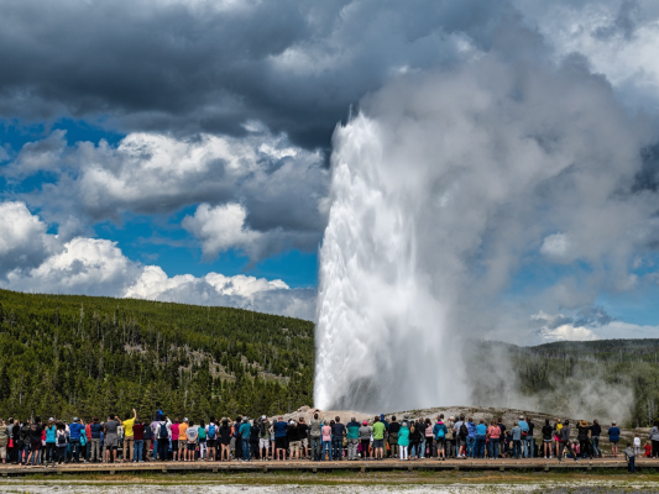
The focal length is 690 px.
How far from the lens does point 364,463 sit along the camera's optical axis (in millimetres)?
22645

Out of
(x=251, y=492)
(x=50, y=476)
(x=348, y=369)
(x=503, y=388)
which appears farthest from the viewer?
(x=503, y=388)

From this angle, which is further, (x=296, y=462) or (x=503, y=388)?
(x=503, y=388)

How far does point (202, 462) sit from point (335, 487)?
6.17 meters

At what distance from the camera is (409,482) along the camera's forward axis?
2012cm

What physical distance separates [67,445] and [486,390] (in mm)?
47836

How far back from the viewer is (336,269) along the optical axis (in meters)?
44.2

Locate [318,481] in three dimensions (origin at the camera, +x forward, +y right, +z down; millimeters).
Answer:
(20495, -330, 6961)

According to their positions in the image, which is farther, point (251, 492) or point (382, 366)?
point (382, 366)

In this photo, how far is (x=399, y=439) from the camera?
78.1 feet

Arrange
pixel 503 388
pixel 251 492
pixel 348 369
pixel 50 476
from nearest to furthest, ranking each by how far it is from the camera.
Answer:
pixel 251 492
pixel 50 476
pixel 348 369
pixel 503 388

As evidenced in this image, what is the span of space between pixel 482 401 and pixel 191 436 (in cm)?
3957

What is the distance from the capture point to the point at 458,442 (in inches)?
989

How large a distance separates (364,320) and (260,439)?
18.0 m

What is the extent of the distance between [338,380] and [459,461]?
57.9ft

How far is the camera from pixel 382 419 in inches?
962

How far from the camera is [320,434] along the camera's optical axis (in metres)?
23.9

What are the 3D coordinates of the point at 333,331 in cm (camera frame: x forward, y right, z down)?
(4216, 23, 519)

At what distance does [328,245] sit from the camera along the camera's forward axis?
45032 millimetres

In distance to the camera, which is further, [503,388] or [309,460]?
[503,388]

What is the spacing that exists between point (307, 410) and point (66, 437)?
46.7ft

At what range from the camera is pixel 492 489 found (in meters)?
18.5

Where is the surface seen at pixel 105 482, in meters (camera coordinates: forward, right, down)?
(19.93, -6.47, 6.82)
